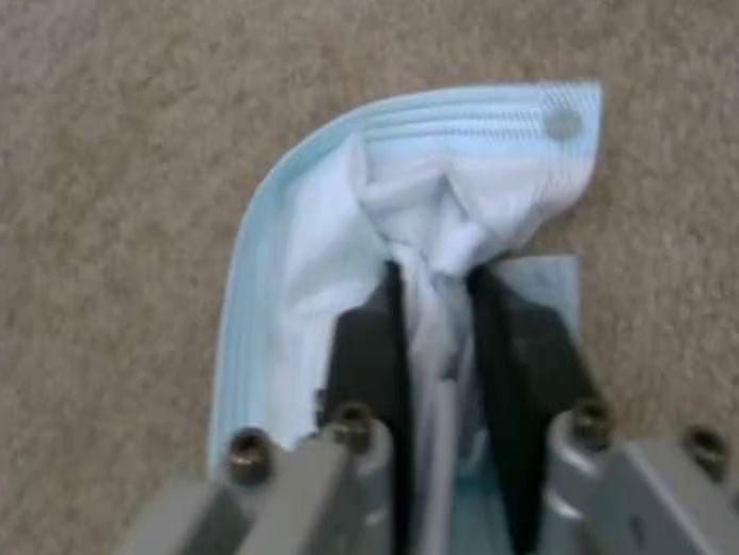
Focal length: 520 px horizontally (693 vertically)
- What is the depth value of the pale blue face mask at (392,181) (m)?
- The depth is 0.124 metres.
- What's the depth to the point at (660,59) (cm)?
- I'd say 12.9 centimetres.
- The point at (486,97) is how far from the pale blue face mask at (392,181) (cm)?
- It comes to 2.7 centimetres.
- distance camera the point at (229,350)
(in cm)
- Depth: 12.9 centimetres.
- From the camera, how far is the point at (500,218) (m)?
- The camera is 0.117 metres from the point at (500,218).
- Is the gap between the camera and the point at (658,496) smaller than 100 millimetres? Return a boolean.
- true
